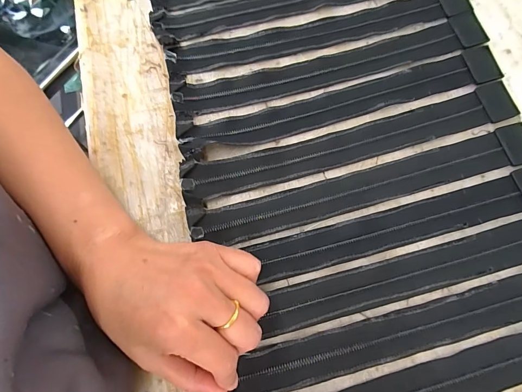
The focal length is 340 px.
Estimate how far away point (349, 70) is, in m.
0.31
